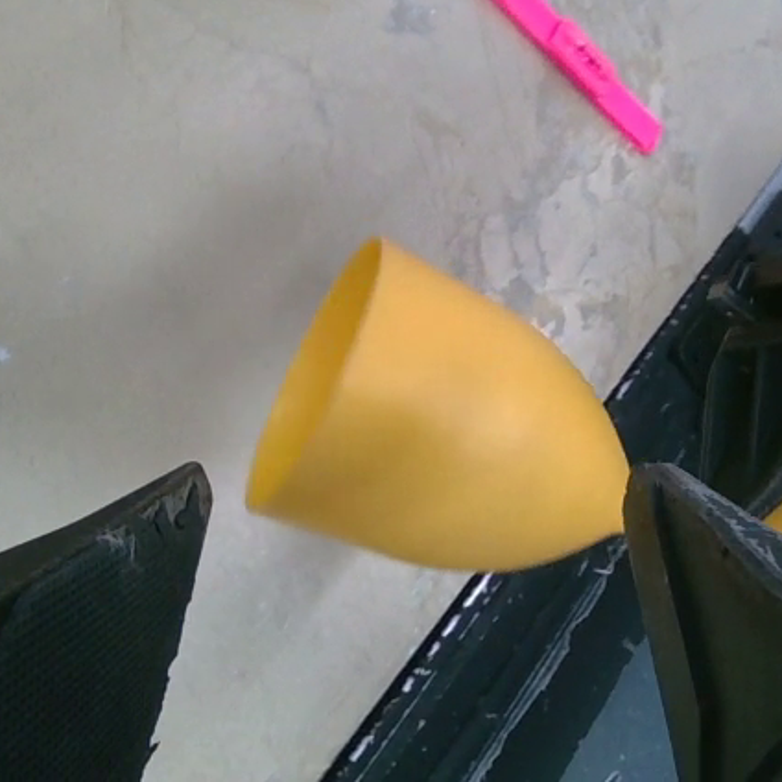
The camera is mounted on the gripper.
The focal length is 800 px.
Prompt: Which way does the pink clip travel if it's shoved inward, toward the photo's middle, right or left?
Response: left

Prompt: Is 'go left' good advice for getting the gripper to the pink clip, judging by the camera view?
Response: no

